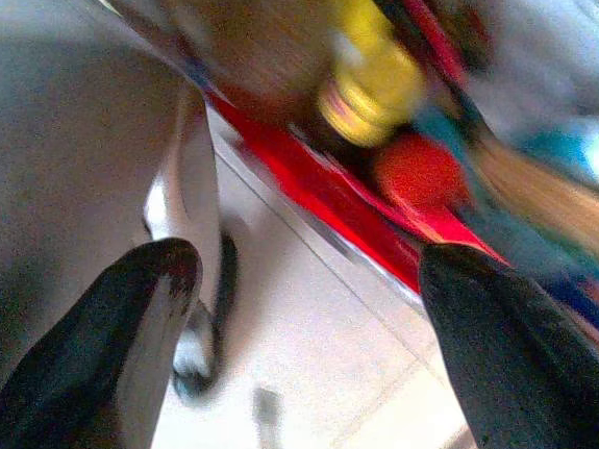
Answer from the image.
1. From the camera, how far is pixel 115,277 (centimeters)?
7.3 centimeters
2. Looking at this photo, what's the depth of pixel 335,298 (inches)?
24.3 inches
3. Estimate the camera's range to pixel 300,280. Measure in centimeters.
62.0 centimeters
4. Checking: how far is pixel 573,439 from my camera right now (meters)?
0.056 meters
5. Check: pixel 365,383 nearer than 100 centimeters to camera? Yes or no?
Yes
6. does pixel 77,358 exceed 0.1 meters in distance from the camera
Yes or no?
No
